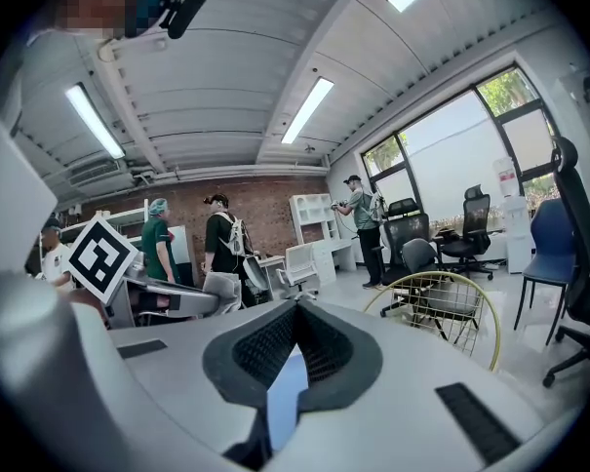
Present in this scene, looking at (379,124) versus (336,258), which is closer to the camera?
(379,124)

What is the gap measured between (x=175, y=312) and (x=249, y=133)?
108.35 inches

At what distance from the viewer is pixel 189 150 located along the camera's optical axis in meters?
2.050

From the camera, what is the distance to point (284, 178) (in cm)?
329.7

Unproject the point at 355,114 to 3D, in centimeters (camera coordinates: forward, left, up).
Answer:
(202.5, -107.1, 214.6)

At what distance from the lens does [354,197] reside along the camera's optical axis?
200.6 cm

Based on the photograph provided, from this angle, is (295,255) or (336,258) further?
(336,258)

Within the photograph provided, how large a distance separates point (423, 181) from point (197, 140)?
389.2 cm

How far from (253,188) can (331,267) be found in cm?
226.9

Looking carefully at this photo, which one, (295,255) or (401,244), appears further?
(295,255)

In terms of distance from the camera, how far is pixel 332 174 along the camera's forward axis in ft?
11.686

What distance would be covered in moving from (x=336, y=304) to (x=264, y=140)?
274.3 cm

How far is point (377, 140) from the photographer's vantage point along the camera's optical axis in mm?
2422

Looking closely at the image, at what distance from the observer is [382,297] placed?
161.4cm

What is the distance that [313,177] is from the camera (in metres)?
3.643

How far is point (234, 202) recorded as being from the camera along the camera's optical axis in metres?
2.782

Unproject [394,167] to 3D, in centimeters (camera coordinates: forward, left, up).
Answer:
(234.2, -192.0, 131.1)

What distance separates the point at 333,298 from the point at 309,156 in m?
3.127

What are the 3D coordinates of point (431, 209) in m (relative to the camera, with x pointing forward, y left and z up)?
(1.913, -2.294, 0.424)

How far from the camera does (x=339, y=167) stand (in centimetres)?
329.0

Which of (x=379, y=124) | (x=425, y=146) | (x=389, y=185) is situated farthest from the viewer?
(x=389, y=185)

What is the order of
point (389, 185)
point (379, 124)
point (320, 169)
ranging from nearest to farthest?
1. point (379, 124)
2. point (389, 185)
3. point (320, 169)

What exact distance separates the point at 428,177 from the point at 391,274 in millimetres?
1983
